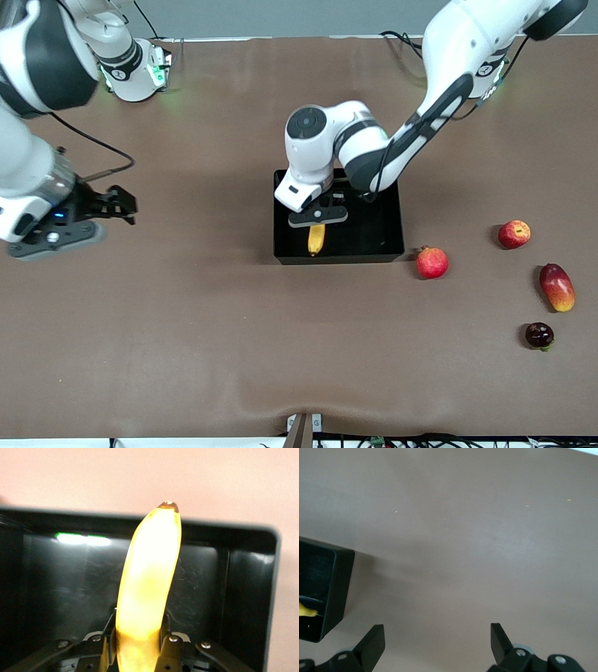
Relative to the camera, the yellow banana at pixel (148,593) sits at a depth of 12 cm.
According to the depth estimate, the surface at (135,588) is 12 cm from the camera.
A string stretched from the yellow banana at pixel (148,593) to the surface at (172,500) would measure 18 cm.
